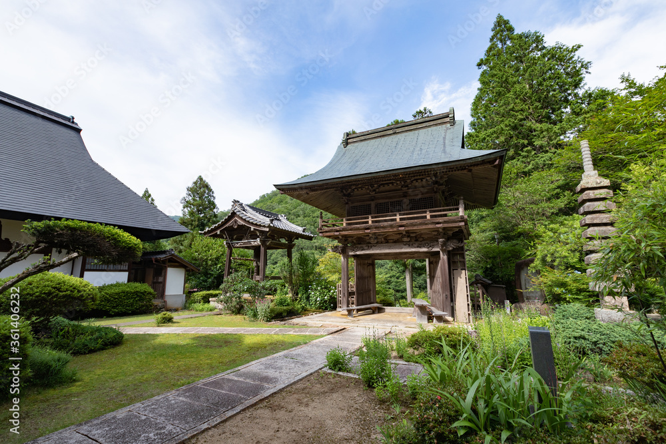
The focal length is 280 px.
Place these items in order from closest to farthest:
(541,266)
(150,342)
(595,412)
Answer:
(595,412) < (150,342) < (541,266)

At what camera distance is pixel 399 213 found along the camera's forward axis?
10758 millimetres

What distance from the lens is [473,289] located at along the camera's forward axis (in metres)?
15.0

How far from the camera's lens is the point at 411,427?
250 centimetres

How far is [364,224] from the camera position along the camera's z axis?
1135 cm

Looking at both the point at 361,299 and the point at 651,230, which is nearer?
the point at 651,230

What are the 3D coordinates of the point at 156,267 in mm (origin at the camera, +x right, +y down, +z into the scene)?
(-9486, 2475, 15266)

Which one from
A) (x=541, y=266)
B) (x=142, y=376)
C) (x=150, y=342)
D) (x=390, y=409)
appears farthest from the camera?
(x=541, y=266)

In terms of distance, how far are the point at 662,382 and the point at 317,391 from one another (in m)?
3.63

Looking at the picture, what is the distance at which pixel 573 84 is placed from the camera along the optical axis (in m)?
20.7

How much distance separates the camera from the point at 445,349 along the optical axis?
3443mm

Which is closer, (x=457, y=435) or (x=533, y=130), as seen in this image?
(x=457, y=435)

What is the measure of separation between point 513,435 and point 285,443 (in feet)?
6.33

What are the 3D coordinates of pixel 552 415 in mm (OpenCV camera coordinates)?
(1787, 1578, 2309)

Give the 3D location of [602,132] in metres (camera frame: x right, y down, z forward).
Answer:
(10.30, -3.44, 10.84)

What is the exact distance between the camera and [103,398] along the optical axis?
12.0 feet

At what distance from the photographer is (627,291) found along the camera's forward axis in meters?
2.65

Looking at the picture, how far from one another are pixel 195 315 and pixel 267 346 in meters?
7.53

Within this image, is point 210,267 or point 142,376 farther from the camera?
point 210,267

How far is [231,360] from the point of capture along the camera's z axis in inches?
212

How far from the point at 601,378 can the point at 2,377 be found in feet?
25.7

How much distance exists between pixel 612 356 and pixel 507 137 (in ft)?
70.4

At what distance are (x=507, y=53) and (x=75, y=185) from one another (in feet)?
99.7
